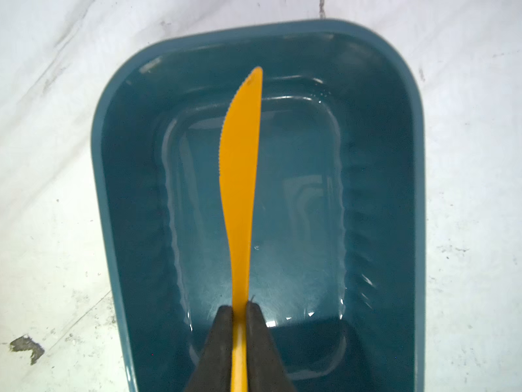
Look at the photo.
Question: Lateral shift needed to align the end effector with the dark blue tub at (385,170) in cm?
Answer: 8.9 cm right

Question: Along the gripper's pointing direction, how far is the fingertip plane from the orange knife at (240,170) in cm?
Answer: about 1.3 cm

Question: need to line up on the orange knife at (240,170), how much each way
Answer in cm.
Answer: 0.3 cm right, then 5.8 cm up

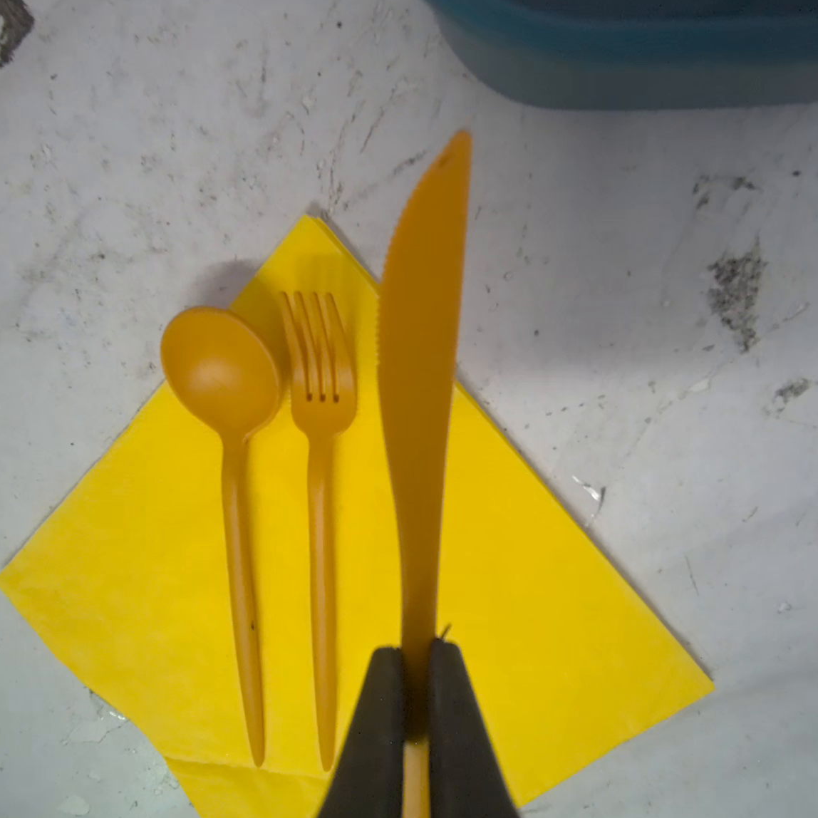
Question: Lateral shift needed to align the end effector with the orange knife at (424,395) in cm?
Answer: 0.4 cm right

Question: Along the gripper's pointing direction, how far is the fingertip plane from the yellow paper napkin at (536,573) in cm?
Answer: about 6.2 cm

Question: need to line up on the orange spoon at (221,367), how much each way
Answer in cm.
Answer: 5.9 cm left, then 2.6 cm up

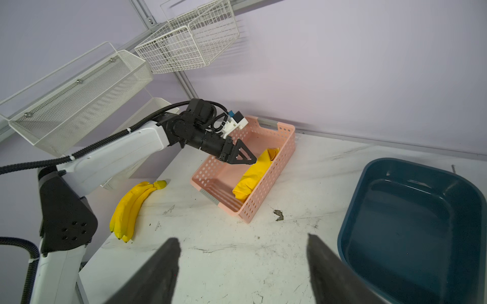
Question: Lateral shift needed to align the end effector with the blue tub at (411,224) in cm?
Answer: 33.9 cm right

Question: Along the gripper's pointing direction, how far is the fingertip plane from the blue tub at (411,224) in cm?
Answer: about 17.0 cm

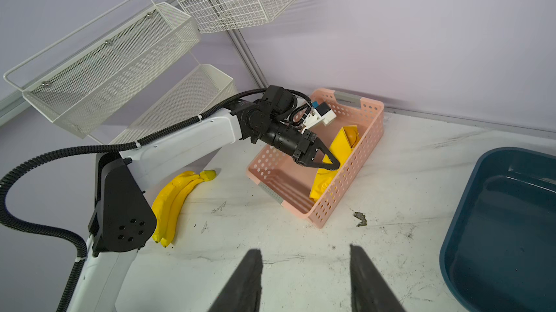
Question: Lateral shift needed to align the end effector with the paper napkin at (342,147) in cm?
Answer: 10.1 cm right

Question: Along the gripper's pointing direction, how far is the fingertip plane from the paper napkin at (342,147) in cm?
Answer: about 38.7 cm

